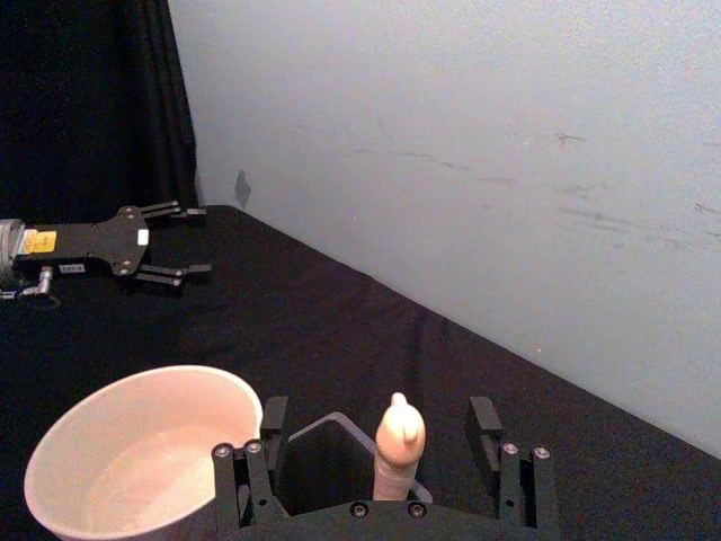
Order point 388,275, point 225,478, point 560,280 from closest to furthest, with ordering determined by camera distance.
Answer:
point 225,478, point 560,280, point 388,275

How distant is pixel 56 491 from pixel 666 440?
0.424 m

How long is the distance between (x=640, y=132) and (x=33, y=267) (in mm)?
477

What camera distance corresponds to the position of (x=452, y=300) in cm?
51.4

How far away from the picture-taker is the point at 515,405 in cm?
38.7

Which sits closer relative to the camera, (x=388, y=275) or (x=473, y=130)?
(x=473, y=130)

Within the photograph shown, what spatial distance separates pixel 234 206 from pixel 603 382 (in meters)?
0.721

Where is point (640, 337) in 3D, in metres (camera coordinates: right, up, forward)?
(0.233, -0.055, 0.363)

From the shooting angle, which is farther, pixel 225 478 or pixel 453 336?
pixel 453 336

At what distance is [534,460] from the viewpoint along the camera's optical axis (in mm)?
129

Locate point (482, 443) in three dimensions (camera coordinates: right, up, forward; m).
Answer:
(0.041, -0.056, 0.144)

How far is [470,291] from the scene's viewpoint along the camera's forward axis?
1.607 feet

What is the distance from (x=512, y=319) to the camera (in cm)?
45.7

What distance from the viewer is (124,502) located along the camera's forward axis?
0.937 feet

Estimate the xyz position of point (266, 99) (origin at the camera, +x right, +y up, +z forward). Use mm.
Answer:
(-144, 269, 695)

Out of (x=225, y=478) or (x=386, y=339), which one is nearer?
(x=225, y=478)

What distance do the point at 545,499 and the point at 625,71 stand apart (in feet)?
1.047

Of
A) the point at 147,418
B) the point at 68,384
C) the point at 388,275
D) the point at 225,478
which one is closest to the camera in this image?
the point at 225,478

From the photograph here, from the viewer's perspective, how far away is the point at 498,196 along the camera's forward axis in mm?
429

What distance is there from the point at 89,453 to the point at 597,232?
0.410 m

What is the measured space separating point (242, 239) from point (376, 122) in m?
0.327

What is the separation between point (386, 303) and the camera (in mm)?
540

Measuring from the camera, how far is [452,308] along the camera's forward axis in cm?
51.8
